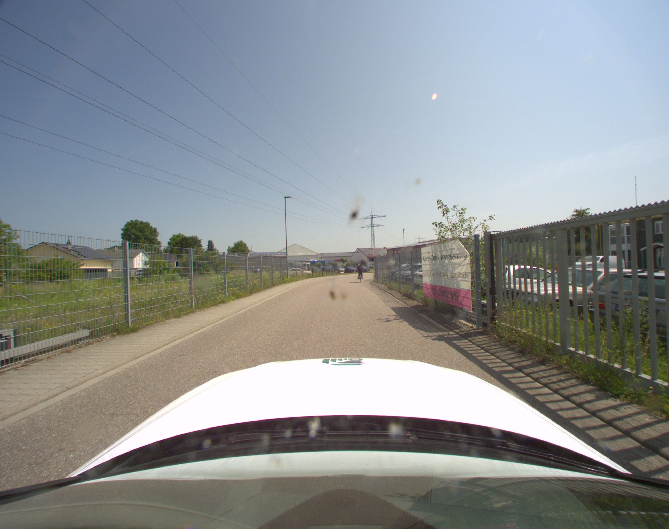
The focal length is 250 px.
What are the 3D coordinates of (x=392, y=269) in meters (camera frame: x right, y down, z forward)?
(3.11, 0.34, 14.49)

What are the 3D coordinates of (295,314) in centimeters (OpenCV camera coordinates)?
(-134, 156, 766)

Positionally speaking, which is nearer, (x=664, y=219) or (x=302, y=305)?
(x=664, y=219)

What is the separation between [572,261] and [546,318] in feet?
3.39

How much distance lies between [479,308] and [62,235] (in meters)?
8.79

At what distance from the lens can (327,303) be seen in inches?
387

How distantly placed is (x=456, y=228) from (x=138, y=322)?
29.3 ft

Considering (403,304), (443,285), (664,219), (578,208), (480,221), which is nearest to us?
(664,219)

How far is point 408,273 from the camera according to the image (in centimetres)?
1105

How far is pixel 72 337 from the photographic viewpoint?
4.74m

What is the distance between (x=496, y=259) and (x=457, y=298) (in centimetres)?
133

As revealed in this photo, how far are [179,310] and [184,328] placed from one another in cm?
189

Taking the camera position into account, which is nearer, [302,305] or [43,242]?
[43,242]

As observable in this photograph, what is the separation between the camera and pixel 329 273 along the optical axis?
3469cm

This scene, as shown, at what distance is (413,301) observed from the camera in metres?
9.76

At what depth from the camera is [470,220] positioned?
25.2ft

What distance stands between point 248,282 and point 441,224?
10274 mm

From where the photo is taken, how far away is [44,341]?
169 inches

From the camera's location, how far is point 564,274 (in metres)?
3.75

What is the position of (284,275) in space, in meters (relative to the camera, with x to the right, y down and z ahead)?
(-4.65, 1.06, 21.10)

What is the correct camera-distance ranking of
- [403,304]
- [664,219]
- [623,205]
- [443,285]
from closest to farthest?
[664,219] < [623,205] < [443,285] < [403,304]

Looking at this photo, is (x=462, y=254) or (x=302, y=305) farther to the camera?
(x=302, y=305)

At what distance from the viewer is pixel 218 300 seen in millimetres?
9600
